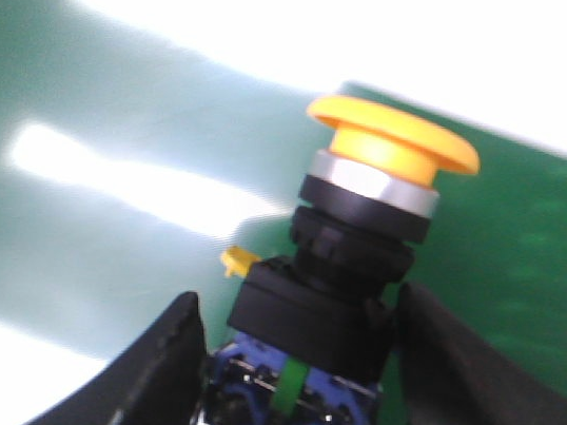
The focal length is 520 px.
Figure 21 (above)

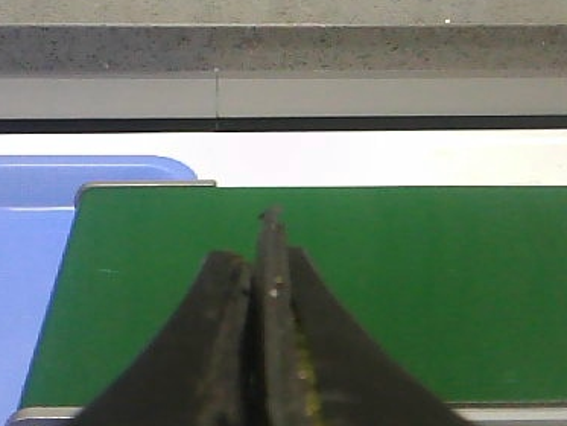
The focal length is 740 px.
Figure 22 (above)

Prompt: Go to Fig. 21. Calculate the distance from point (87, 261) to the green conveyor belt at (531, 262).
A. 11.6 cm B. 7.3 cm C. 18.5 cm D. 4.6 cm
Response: C

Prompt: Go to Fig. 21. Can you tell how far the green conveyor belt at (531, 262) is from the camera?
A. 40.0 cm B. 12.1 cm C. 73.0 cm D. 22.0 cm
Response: D

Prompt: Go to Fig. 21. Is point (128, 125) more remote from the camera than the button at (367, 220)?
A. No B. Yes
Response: B

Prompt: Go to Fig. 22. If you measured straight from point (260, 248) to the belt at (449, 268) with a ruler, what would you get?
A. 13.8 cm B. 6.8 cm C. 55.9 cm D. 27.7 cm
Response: D

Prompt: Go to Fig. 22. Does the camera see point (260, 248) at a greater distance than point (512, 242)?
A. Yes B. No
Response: B

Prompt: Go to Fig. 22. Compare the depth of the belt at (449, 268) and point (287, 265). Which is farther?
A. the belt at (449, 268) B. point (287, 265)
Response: A

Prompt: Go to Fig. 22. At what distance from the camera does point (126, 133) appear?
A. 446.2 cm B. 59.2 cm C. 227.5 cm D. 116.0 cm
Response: B

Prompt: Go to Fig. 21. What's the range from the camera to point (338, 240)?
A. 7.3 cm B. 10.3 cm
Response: B

